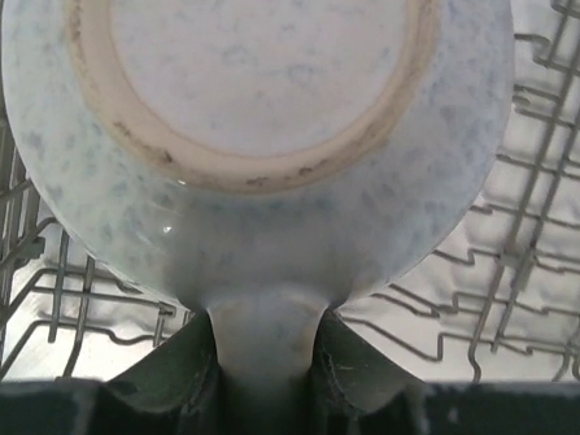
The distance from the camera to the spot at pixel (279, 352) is 0.091 metres.
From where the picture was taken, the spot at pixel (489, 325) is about 0.332 metres away.
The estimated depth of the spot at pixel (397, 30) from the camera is 0.088 metres.
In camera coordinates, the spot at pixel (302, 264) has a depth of 0.092 metres.
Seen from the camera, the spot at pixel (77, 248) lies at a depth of 0.264 metres.
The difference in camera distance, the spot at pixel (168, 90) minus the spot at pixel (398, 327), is -0.232 metres.
